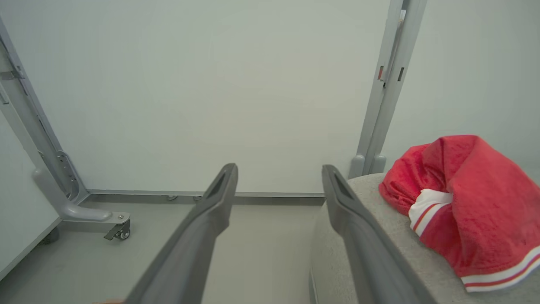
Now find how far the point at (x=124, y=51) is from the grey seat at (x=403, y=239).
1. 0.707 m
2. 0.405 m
1. 0.707 m
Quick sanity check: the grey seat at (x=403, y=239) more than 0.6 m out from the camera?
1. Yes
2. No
2. No
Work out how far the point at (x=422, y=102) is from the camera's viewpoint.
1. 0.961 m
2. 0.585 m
2. 0.585 m
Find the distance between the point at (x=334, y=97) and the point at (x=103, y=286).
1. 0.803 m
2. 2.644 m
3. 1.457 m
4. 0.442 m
1. 0.803 m
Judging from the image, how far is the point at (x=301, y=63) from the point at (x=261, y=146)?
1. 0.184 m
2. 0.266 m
2. 0.266 m
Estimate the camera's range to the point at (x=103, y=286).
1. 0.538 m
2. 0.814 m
1. 0.538 m
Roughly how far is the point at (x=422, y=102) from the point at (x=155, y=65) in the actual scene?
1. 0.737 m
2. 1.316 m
1. 0.737 m
